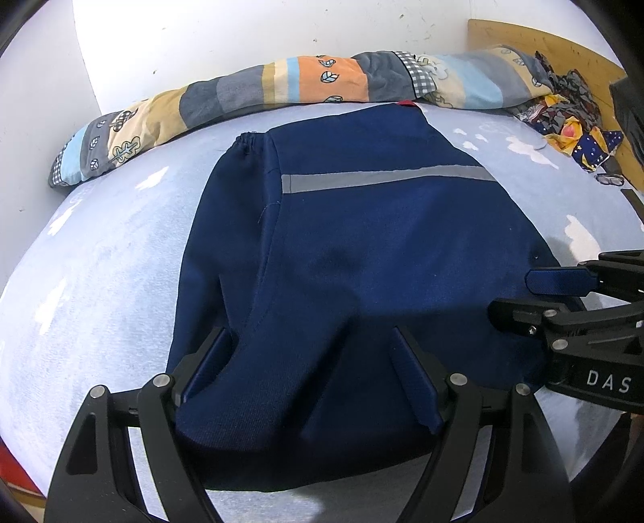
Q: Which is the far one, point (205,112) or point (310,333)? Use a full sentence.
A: Comparing how far point (205,112) and point (310,333) are from the camera, the farther is point (205,112).
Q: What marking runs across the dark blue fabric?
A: A light grey stripe
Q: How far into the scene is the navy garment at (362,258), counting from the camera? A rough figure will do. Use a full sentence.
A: The camera's distance to the navy garment at (362,258) comes out to 5 inches.
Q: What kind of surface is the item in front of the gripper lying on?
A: It is lying on a bed-like surface covered with a pale blue sheet.
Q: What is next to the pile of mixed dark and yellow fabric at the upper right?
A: The end of the long, colourful patchwork roll is next to the pile.
